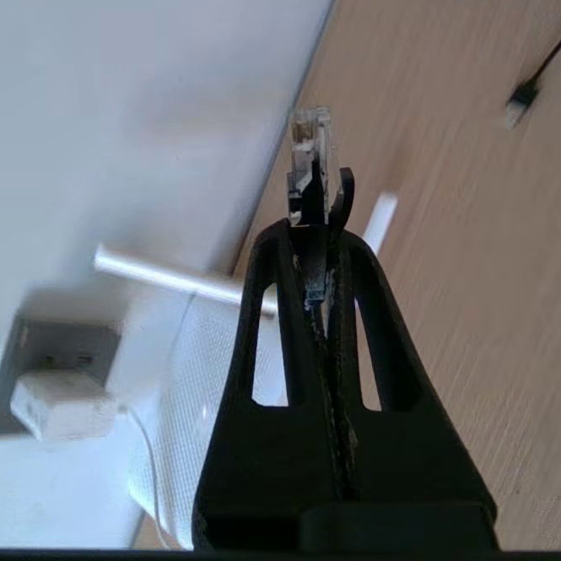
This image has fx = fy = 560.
The physical length of the adapter comes to roughly seven centimetres.
In reality, the adapter is five centimetres wide.
Between the router and the wall socket, the one that comes first in depth is the wall socket.
The adapter sits thirty-seven centimetres from the camera.
